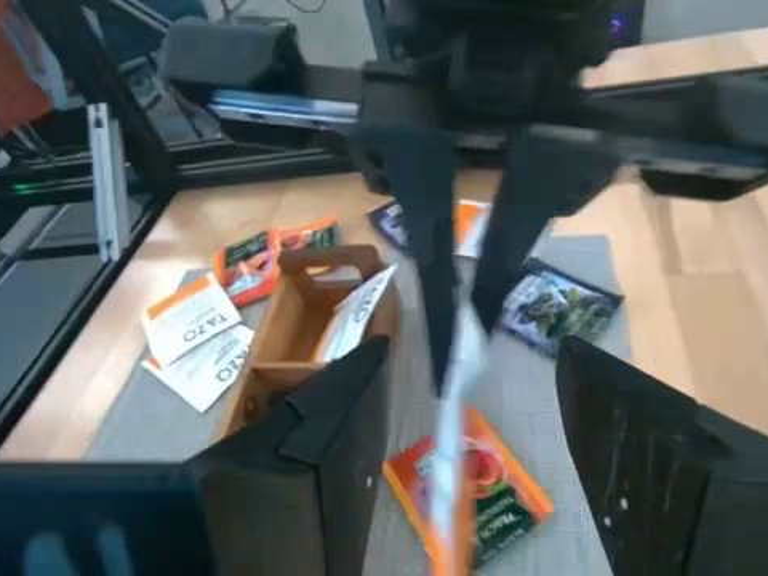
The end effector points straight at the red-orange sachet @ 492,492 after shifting two centimetres to the right and fourteen centimetres down.
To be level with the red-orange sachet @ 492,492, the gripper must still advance twelve centimetres.
